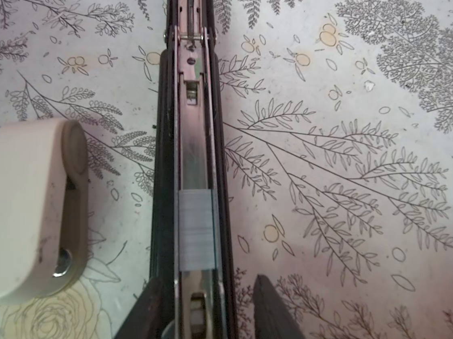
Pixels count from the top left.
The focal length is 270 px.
- What's the along-axis gap between the gripper tips and the opened black stapler at (x=189, y=71)?
[A] 84mm [B] 60mm
- B
- Find: distance between gripper tips and the staples at (x=194, y=230).
- 21mm
- What is the two-direction offset between the gripper axis and the opened black stapler at (x=189, y=71)?
[A] 7mm to the left; 58mm up [B] 7mm to the left; 58mm down
- A
